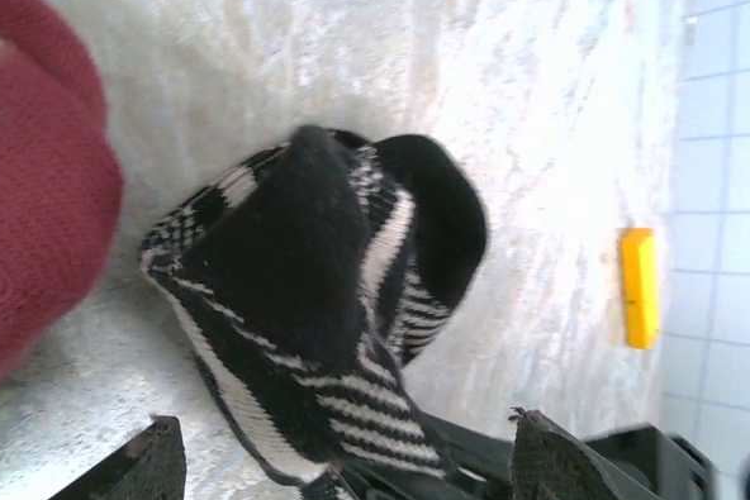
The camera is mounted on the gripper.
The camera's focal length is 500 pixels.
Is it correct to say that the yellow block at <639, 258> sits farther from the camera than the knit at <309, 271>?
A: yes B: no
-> A
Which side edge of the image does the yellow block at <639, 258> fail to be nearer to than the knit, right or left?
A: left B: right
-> A
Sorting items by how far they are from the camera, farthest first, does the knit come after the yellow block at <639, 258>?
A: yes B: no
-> A
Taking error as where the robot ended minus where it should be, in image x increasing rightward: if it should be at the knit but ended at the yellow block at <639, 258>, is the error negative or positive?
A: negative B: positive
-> B
